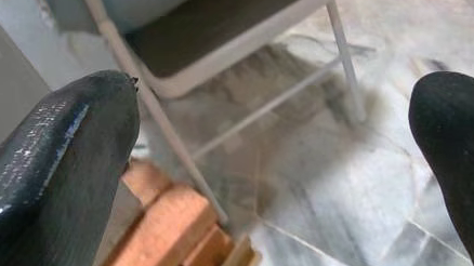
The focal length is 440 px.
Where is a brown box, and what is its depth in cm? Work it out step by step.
Location: (180, 218)
Opposite edges: (134, 228), (179, 264)
Span in the image = √((179 − 134)² + (264 − 228)²) = 58 px
Physical span ≈ 9.6 cm
Depth = focal length × physical span / span in the image = 440 × 9.6 / 58 = 72.8 cm
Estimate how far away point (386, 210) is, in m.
0.879
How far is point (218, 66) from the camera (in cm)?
75.9
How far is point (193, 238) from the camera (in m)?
0.749
